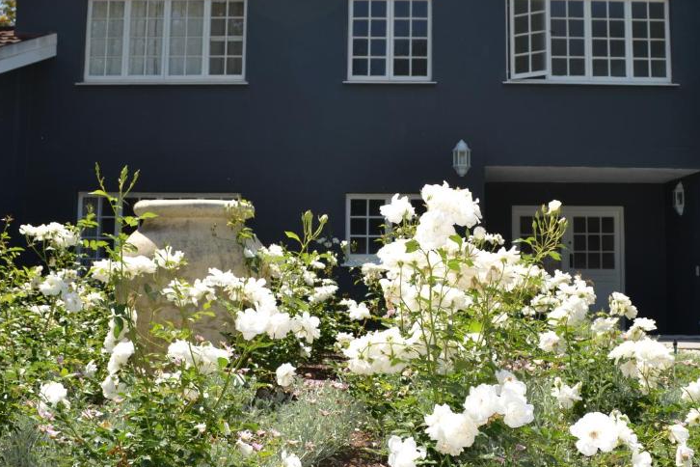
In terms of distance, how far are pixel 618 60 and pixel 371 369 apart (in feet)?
28.9

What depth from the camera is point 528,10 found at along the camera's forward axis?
10350mm

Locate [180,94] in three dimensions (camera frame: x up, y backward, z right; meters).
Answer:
(2.00, -10.75, -2.42)

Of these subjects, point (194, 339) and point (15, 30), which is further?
point (15, 30)

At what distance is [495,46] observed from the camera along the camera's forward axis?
10.4 metres

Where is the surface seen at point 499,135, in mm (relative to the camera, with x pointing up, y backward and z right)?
(1382, -10341, 2118)

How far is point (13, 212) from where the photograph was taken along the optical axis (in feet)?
35.0

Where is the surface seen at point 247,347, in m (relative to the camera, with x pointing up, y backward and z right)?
(-0.41, -2.71, -0.36)

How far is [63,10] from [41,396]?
9317mm

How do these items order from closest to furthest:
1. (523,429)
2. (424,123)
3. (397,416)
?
(523,429) → (397,416) → (424,123)

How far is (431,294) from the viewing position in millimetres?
2663

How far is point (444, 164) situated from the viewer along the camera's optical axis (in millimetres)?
10364

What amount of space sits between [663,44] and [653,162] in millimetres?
1761

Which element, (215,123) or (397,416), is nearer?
(397,416)

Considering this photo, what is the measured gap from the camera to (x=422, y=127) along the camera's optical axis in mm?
10427

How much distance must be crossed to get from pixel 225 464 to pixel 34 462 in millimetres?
932

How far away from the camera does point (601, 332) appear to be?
3852 mm

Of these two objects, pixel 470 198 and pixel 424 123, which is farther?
pixel 424 123

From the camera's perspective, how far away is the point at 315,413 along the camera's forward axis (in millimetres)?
4079

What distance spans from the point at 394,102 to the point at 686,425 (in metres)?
7.82

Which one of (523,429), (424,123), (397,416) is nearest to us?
(523,429)

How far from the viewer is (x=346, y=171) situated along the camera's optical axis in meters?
10.5

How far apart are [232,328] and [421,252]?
203 cm
